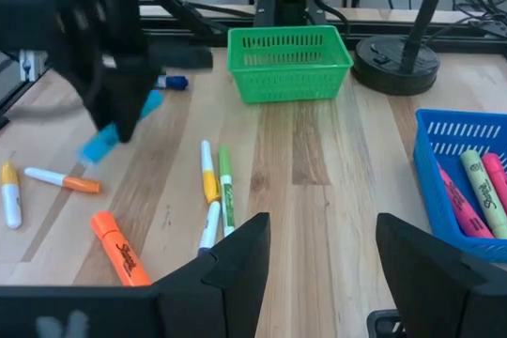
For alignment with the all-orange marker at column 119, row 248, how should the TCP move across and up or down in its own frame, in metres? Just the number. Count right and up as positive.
-0.154, -0.091
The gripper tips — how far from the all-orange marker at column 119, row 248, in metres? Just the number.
0.211
